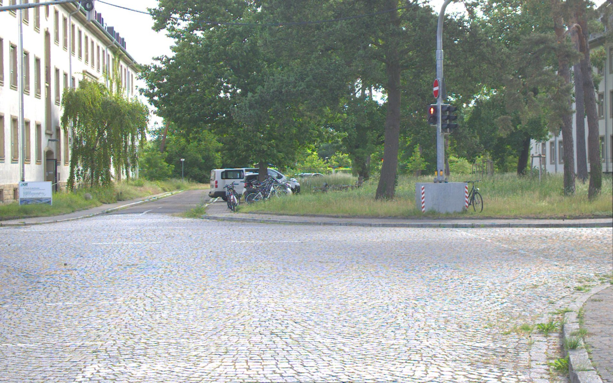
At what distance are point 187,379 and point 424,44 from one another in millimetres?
32528

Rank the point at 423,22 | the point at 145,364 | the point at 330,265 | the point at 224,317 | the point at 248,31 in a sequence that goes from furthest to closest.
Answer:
1. the point at 248,31
2. the point at 423,22
3. the point at 330,265
4. the point at 224,317
5. the point at 145,364

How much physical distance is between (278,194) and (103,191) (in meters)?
14.5

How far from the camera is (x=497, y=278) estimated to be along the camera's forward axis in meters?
15.6

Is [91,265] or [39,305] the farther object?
[91,265]

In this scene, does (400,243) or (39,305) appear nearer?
(39,305)

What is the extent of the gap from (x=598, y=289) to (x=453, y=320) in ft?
13.5

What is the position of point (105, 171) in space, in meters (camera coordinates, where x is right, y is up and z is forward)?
(-11.41, 0.92, 62.83)

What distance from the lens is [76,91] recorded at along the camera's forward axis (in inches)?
2479

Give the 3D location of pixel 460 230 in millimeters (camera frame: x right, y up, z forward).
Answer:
(3805, -1039, 26717)

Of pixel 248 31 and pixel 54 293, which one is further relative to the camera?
pixel 248 31

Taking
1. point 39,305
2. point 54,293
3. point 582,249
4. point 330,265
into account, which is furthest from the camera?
point 582,249

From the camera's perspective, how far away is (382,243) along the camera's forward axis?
22.5 meters

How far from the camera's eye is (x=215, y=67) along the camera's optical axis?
50.6 metres

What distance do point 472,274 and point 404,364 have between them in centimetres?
756

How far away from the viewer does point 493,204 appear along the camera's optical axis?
126 ft

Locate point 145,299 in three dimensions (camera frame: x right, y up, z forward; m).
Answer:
(-1.88, -1.31, 12.91)

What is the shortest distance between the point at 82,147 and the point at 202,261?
46.4 metres

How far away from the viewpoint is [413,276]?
15.6m

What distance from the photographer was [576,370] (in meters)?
8.46

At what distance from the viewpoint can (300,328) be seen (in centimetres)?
1053

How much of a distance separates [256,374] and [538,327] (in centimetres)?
393

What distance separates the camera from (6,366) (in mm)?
8680
